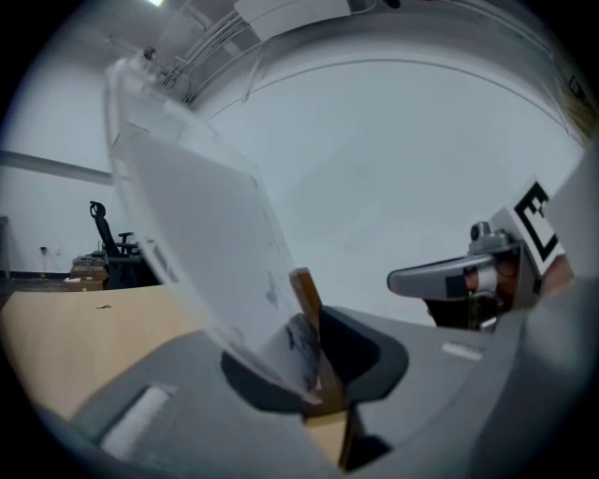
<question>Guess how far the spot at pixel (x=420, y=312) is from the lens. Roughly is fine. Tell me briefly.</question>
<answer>Approximately 326 mm.</answer>
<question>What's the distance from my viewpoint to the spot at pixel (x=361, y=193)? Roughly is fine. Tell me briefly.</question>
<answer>Maybe 433 mm.</answer>
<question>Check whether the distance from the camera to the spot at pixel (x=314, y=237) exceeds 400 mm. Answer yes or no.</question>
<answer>Yes.</answer>
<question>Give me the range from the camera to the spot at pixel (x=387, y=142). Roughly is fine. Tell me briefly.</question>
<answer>It's roughly 399 mm from the lens.</answer>
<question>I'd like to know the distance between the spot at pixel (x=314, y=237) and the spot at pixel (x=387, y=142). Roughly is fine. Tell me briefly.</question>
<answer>I get 430 mm.</answer>
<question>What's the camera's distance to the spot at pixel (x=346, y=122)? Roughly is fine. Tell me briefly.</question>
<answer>The camera is 461 mm from the spot at pixel (x=346, y=122).</answer>
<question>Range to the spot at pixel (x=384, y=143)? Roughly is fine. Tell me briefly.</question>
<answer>About 403 mm.</answer>
